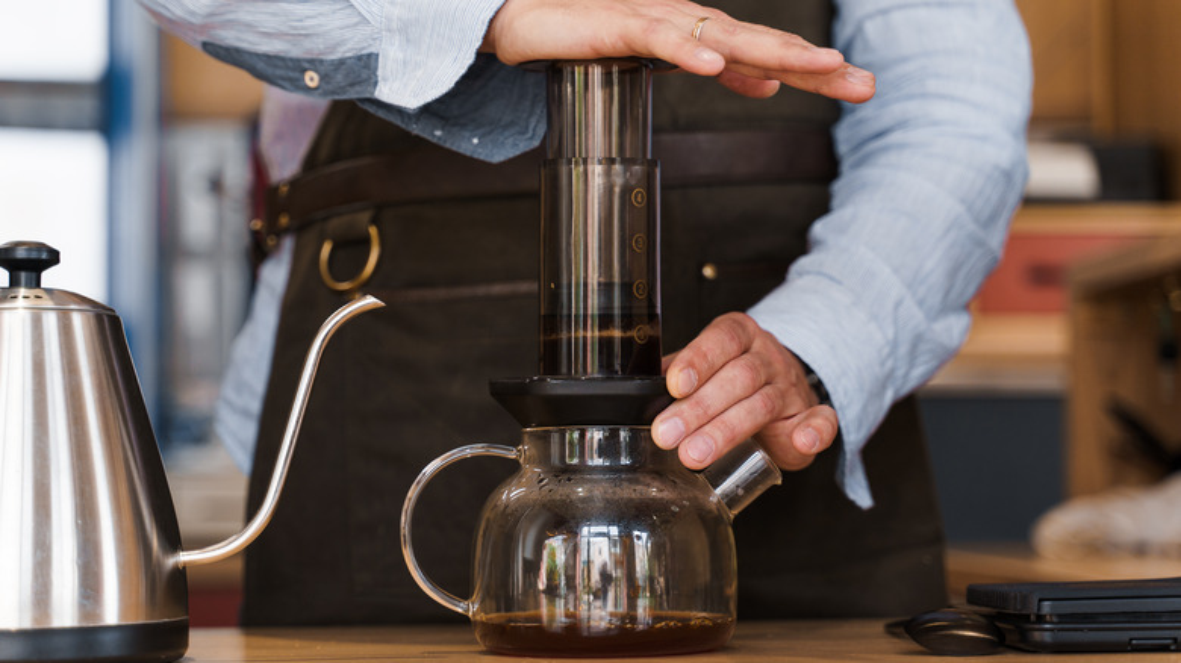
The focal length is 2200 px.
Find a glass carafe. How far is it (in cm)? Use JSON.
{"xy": [601, 544], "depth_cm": 123.0}
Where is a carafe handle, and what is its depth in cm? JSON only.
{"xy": [411, 507], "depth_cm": 128.0}
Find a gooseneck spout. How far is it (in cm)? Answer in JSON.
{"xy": [286, 444], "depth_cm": 127.6}
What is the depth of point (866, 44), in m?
1.648
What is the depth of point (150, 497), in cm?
124.3
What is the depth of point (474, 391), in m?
1.695
